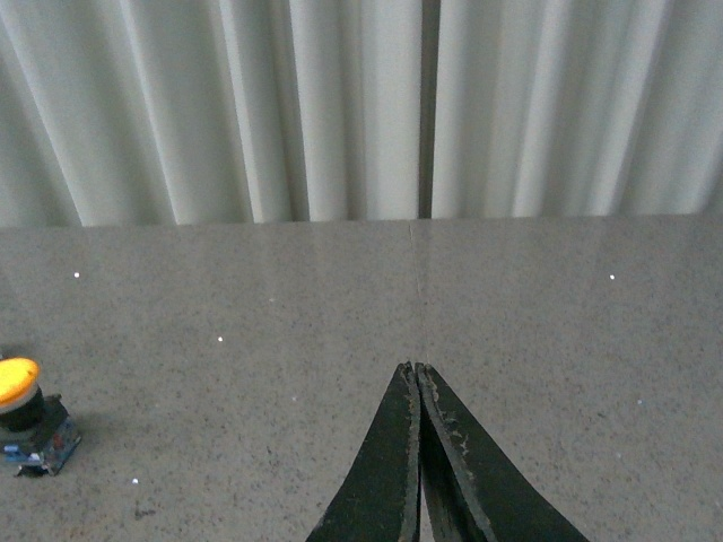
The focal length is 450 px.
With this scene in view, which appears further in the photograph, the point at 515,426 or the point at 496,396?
the point at 496,396

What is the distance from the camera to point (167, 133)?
1.987 feet

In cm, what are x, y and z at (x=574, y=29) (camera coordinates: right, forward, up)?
(25.9, 54.3, 30.1)

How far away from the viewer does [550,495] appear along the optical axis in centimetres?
28.6

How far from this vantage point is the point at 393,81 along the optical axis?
57.7cm

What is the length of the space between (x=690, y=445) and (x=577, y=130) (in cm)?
45.0

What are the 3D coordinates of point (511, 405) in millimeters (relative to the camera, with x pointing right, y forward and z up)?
(117, 351, -102)

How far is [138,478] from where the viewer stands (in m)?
0.303

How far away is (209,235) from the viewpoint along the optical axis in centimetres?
63.4

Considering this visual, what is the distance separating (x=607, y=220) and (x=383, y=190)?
326 mm

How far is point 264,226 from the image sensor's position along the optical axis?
656 millimetres

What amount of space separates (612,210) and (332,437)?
0.559 meters

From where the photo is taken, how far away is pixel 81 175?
2.112ft

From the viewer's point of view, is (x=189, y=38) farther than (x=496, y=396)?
Yes

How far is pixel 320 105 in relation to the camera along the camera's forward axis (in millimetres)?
591

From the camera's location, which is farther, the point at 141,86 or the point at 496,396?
the point at 141,86

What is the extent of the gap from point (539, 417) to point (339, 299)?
0.759ft
